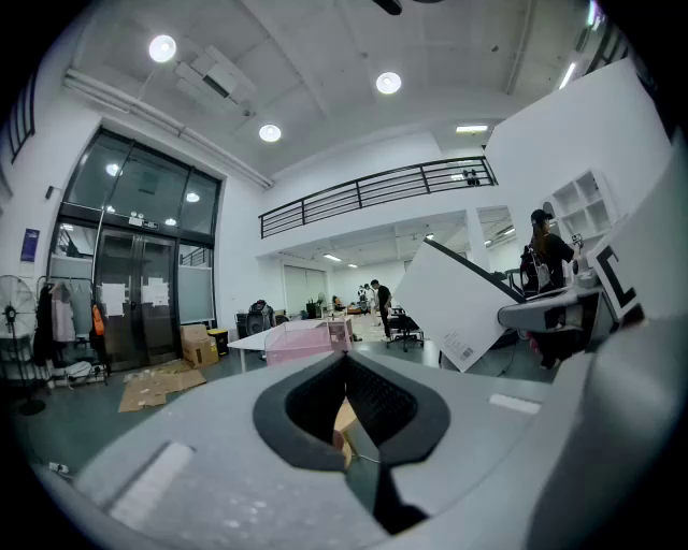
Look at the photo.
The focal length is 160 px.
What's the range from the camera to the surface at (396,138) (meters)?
3.46 metres.

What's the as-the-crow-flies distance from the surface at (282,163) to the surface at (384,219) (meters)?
3.61 metres.

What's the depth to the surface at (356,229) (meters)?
3.40 metres.

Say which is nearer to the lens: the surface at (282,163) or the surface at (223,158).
The surface at (223,158).

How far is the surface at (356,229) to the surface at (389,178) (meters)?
1.48 metres.

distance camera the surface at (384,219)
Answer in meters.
3.21 metres.

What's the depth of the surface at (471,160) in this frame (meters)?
2.73 metres.

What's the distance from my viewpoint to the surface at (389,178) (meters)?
3.37 metres.

